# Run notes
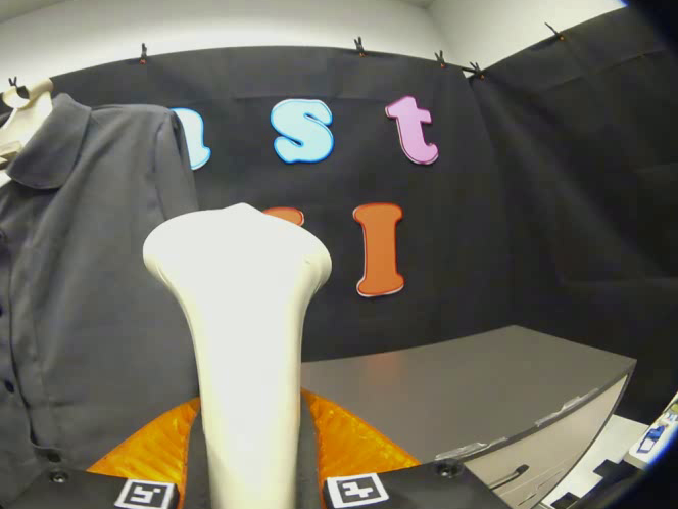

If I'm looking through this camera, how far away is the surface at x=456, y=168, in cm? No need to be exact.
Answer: 121 cm
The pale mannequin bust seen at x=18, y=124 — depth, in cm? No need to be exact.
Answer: 25 cm
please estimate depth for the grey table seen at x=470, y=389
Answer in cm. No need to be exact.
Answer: 40 cm
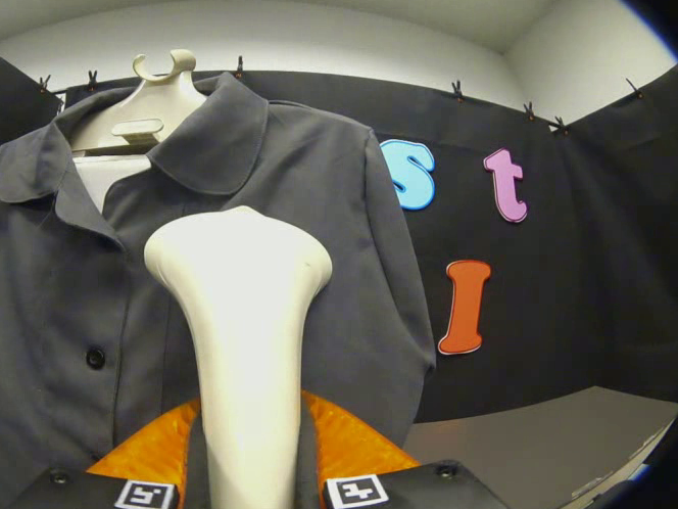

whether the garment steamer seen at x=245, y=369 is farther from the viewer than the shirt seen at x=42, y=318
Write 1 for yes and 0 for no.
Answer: 0
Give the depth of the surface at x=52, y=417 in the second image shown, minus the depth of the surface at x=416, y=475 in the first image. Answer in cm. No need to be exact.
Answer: 8 cm
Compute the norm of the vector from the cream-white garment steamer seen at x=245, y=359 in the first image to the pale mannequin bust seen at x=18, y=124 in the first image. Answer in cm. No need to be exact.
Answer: 46 cm
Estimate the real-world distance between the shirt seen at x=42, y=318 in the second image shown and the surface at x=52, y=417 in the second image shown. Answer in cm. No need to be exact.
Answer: 9 cm
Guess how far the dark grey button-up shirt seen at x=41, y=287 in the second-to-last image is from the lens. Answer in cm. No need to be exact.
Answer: 22 cm
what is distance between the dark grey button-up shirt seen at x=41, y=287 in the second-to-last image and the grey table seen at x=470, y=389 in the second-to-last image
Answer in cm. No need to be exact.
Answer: 53 cm
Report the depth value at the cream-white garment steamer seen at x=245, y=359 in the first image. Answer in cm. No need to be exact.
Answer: 11 cm
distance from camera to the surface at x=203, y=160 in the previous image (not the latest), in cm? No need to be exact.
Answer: 95 cm
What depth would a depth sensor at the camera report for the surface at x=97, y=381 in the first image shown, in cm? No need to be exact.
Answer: 23 cm
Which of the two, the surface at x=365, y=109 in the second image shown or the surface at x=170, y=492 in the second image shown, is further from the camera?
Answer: the surface at x=365, y=109 in the second image shown
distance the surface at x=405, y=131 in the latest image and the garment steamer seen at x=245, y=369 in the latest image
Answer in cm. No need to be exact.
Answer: 116 cm
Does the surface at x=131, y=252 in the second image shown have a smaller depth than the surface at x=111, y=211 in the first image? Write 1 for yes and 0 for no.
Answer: 1
